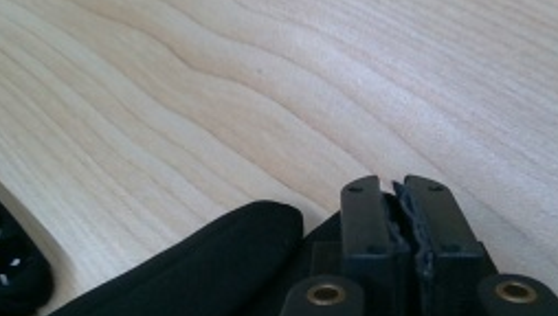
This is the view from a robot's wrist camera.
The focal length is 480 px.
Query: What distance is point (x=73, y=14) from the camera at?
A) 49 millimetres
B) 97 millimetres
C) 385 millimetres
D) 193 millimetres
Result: D) 193 millimetres
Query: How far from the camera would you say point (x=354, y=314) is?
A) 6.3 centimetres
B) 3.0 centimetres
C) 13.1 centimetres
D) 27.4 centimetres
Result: A) 6.3 centimetres
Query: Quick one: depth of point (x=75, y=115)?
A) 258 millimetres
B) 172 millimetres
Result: B) 172 millimetres
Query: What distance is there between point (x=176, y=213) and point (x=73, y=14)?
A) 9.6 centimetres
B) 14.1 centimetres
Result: A) 9.6 centimetres
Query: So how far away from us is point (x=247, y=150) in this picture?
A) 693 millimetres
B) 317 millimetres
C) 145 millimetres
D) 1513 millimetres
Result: C) 145 millimetres
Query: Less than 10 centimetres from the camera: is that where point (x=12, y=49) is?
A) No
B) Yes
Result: A) No
